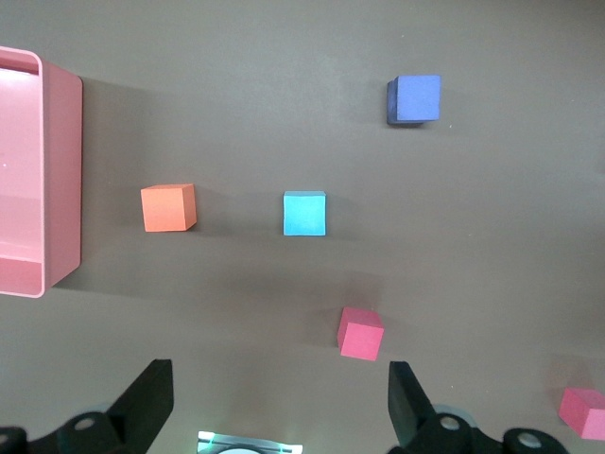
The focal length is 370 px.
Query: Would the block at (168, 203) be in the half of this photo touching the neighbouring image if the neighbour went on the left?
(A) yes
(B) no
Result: (A)
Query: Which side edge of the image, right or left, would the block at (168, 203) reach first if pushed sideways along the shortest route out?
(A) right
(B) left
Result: (B)
